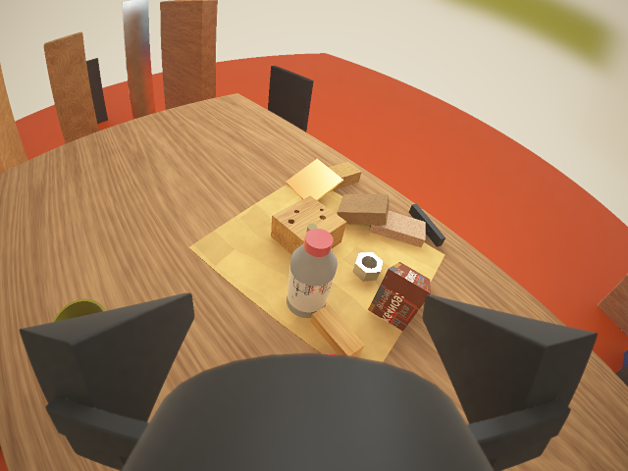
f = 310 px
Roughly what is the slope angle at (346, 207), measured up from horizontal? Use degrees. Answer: 19°
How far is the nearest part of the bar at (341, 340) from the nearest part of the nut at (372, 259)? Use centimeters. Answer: 8.0 cm
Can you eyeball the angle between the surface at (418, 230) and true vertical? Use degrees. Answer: 90°
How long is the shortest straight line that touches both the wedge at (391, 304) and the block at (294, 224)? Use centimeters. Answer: 9.7 cm
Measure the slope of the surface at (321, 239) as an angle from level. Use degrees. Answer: 0°
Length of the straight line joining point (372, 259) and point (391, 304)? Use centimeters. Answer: 9.6 cm
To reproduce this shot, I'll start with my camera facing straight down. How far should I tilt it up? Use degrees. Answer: 46°
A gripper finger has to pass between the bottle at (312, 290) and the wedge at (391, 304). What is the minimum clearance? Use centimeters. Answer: 5.9 cm
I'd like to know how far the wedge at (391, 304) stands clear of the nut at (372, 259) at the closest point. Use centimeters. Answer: 1.4 cm
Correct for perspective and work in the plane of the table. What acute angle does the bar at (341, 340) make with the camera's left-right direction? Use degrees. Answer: 52°
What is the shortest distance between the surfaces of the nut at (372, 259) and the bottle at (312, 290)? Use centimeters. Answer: 6.3 cm
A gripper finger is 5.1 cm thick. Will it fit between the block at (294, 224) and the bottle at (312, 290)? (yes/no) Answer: No
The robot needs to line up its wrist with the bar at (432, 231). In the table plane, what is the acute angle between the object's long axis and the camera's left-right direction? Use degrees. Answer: 69°
